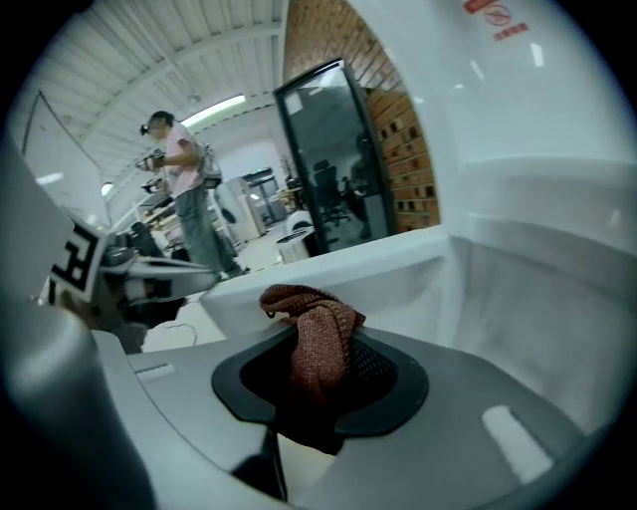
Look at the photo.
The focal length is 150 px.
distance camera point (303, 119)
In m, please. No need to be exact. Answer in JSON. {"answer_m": 0.54}
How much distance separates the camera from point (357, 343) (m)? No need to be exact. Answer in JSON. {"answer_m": 0.08}
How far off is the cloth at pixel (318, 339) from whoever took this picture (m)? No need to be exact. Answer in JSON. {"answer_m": 0.08}
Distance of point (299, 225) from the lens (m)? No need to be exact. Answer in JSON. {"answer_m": 1.14}
